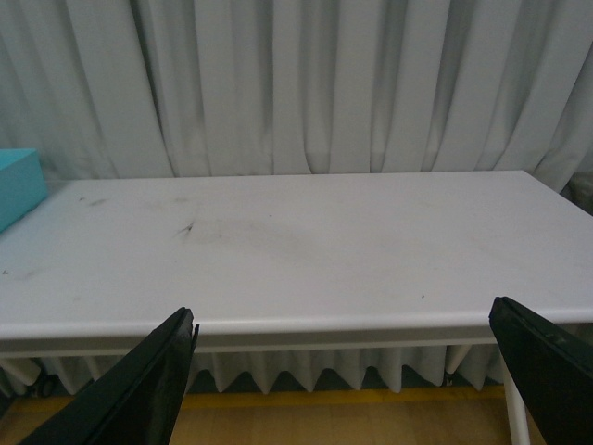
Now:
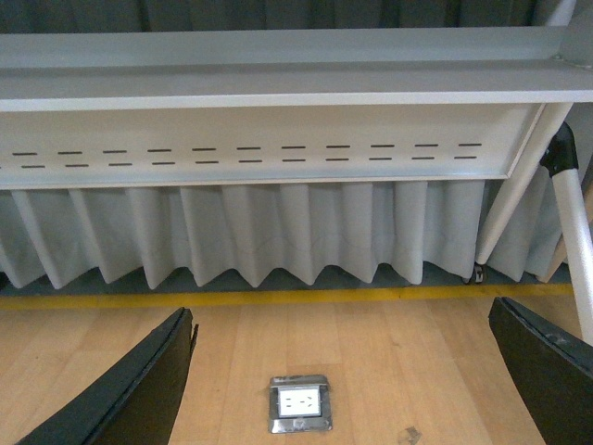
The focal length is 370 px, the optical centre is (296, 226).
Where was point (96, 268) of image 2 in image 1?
hidden
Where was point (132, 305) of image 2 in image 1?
hidden
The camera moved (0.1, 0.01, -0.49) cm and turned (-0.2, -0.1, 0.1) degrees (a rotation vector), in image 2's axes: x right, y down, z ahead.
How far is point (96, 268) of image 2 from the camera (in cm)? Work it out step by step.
Same point in image 1: hidden, so can't triangulate
Depth: about 103.9 cm
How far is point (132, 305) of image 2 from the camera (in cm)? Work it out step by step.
Same point in image 1: hidden, so can't triangulate
Depth: about 94.3 cm
